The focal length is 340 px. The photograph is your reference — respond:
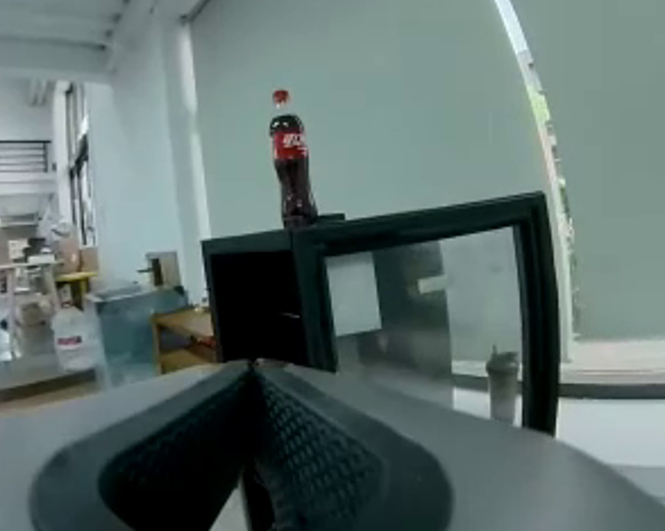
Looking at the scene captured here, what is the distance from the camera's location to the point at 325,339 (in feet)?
1.536

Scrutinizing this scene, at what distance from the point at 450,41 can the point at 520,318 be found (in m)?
0.916

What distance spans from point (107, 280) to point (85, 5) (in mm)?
2695

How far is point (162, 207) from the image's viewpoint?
202.7cm

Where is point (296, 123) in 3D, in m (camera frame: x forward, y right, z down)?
(0.550, -0.057, -0.240)

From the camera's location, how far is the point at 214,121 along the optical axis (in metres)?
1.865

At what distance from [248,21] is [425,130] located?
121.1cm

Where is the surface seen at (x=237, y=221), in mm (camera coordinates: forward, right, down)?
(1878, -534, -240)

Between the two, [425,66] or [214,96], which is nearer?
[425,66]

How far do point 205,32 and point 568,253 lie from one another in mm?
2242

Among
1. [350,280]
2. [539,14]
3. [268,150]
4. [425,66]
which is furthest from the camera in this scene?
[268,150]

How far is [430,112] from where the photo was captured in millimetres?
1094

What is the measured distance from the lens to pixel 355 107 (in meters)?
1.265

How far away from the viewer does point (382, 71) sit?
115.5cm

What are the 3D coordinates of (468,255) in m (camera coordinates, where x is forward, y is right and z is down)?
(0.528, 0.207, -0.011)

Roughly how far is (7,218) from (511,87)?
6.016 metres

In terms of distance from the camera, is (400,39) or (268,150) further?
(268,150)

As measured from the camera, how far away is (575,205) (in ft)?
2.944

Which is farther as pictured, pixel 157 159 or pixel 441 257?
pixel 157 159

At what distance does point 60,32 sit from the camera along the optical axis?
1.832m

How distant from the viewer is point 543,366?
20.63 inches

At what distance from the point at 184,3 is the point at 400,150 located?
188.1 cm

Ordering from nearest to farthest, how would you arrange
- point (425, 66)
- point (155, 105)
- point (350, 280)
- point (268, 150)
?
1. point (350, 280)
2. point (425, 66)
3. point (268, 150)
4. point (155, 105)
